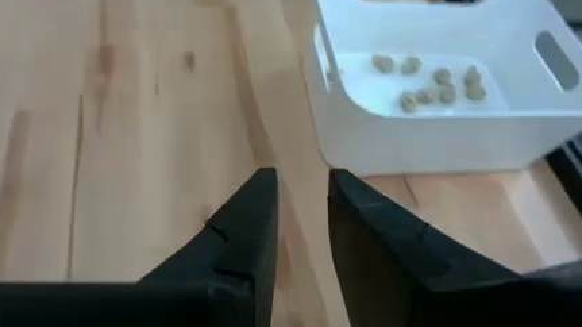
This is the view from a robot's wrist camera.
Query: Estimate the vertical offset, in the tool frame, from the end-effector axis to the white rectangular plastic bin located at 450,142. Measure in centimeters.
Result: down: 5.8 centimeters
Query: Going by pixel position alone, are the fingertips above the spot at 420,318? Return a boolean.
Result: true
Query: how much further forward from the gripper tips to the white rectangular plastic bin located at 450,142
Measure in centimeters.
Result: around 16.6 centimeters
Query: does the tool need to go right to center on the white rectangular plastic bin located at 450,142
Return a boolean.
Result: true
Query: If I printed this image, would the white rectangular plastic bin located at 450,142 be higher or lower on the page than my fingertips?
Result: higher
